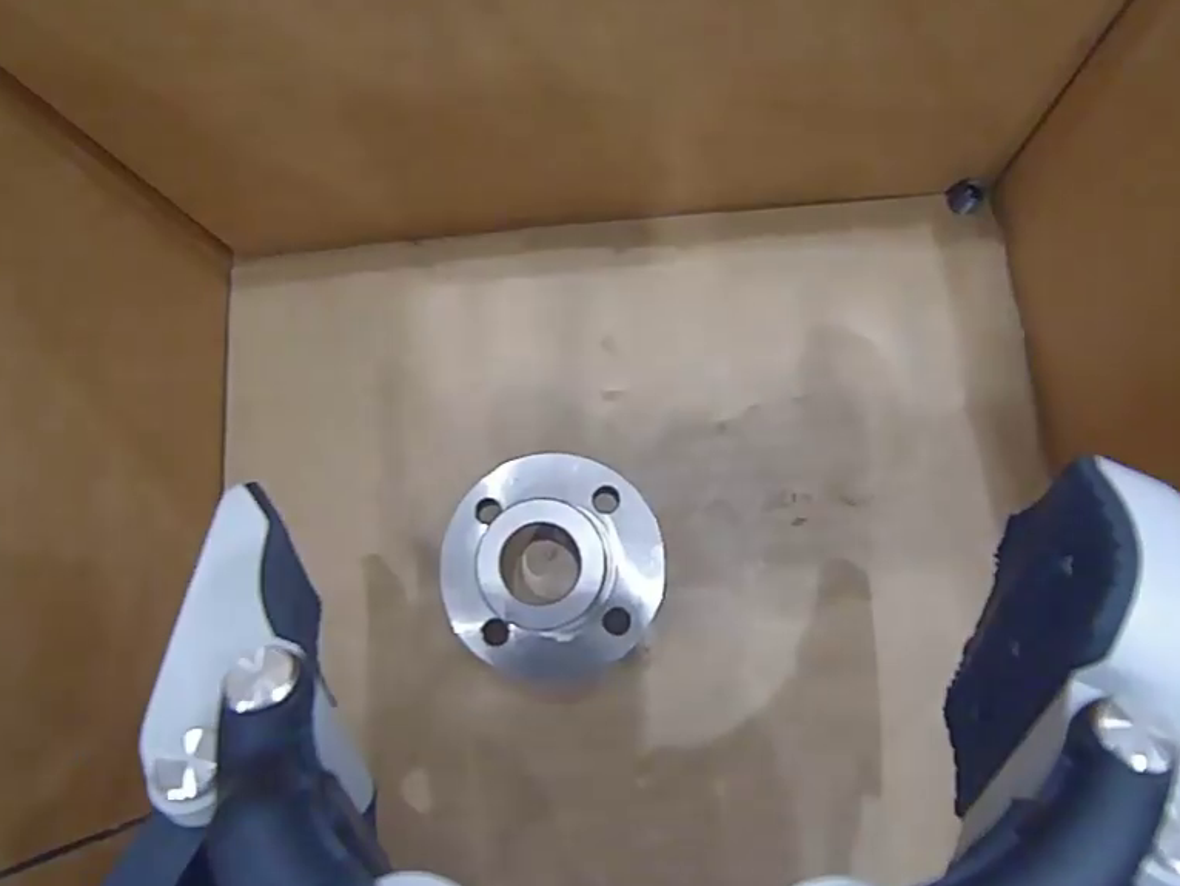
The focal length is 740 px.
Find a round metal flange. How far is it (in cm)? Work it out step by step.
Pixel: (552, 555)
Opposite edges: (553, 453), (553, 681)
Size in pixels = 681 - 453 = 228 px
Physical size ~ 5.5 cm
Depth = focal length * physical size / size in pixels = 740 * 5.5 / 228 = 17.9 cm
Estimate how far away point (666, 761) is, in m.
0.179
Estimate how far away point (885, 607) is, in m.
0.181
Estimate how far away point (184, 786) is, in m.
0.078
